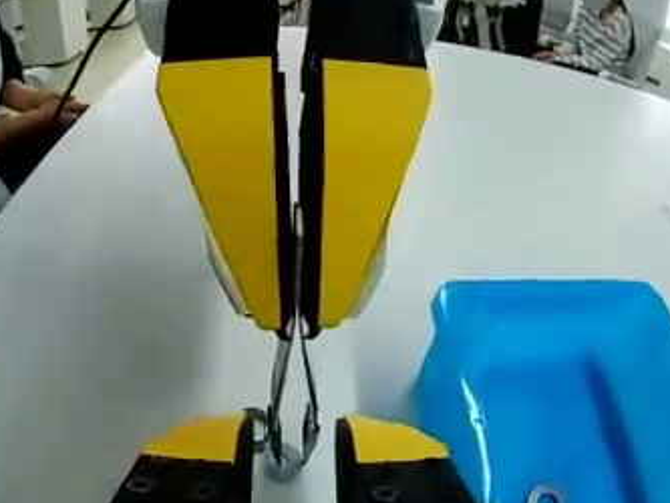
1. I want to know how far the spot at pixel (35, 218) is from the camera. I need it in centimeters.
23 cm
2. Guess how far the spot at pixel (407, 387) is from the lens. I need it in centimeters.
18 cm
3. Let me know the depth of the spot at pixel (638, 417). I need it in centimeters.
15 cm
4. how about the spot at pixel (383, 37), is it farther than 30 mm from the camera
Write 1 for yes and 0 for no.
1
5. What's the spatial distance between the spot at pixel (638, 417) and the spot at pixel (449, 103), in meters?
0.37 m
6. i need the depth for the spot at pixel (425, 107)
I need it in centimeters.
7 cm
